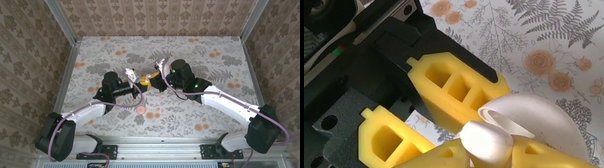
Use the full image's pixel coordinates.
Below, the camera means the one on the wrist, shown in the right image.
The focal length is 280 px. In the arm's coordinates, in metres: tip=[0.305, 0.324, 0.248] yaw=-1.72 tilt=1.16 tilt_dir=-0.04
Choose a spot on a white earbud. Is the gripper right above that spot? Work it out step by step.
White earbud: pixel (486, 140)
Where the gripper would land: (487, 152)
Error right in the picture ≈ 0.005 m
Error up in the picture ≈ -0.003 m
Picture right, in the arm's axes = (cos(yaw), sin(yaw)) = (cos(-1.72), sin(-1.72)) = (-0.149, -0.989)
Picture up, in the arm's axes = (-sin(yaw), cos(yaw)) = (0.989, -0.149)
Move = error right · picture right + error up · picture up = 0.005 · (-0.149, -0.989) + (-0.003) · (0.989, -0.149) = (-0.004, -0.004) m
Goal = tip + move = (0.305, 0.324) + (-0.004, -0.004) = (0.301, 0.320) m
Distance to move = √((-0.004)² + (-0.004)²) = 0.006 m
Lined up (within 0.02 m)? 0.006 < 0.02, so yes
